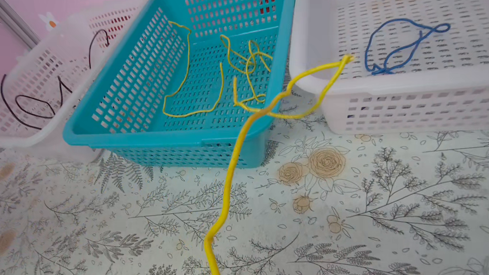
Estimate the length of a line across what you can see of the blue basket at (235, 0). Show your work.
Actual size ≈ 22.7 cm
Opposite edges: (138, 17), (251, 94)
Size in pixels = √((251 − 138)² + (94 − 17)²) = 137 px
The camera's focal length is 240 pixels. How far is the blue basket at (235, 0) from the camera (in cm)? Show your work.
Distance = focal length × actual size / size in pixels = 240 × 22.7 / 137 = 39.8 cm
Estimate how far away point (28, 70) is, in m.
0.493
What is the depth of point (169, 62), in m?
0.444
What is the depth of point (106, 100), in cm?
33.7
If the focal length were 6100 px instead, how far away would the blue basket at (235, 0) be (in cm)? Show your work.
Distance = focal length × actual size / size in pixels = 6100 × 22.7 / 137 = 1010.7 cm
